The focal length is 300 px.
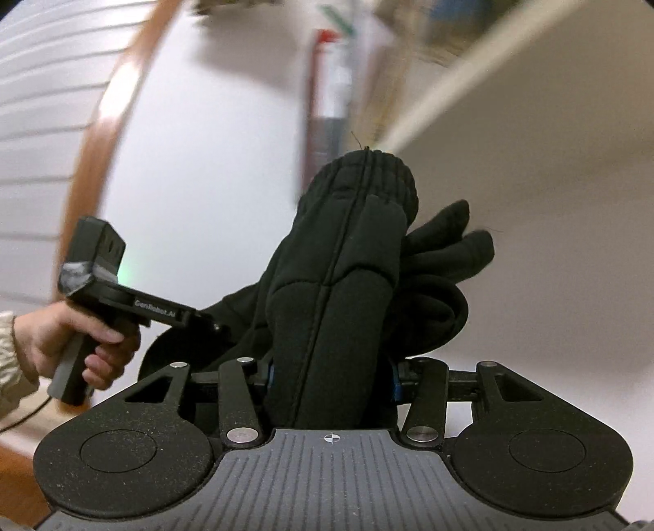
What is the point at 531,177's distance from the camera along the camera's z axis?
270 millimetres

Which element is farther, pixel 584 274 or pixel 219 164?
pixel 219 164

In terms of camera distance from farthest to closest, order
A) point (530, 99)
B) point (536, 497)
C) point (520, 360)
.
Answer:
point (520, 360), point (530, 99), point (536, 497)

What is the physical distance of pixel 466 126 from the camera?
0.257m

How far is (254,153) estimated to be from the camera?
49.5cm

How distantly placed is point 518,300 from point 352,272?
0.967 ft

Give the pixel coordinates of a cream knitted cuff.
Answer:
[8, 368]

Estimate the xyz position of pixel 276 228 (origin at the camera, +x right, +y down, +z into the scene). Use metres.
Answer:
(-0.080, -0.080, 0.470)

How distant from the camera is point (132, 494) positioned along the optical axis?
1.39 inches

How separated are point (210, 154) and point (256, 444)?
1.796 feet

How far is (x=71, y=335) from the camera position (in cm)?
18.4

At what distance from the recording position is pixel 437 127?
10.45 inches

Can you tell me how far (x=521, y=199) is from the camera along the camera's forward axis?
0.957 feet

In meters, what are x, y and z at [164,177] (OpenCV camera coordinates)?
(-0.304, -0.188, 0.488)

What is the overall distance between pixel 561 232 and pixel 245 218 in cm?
43.6

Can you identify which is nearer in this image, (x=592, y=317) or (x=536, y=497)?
(x=536, y=497)

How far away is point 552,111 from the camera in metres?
0.200

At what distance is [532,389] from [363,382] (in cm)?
5.1
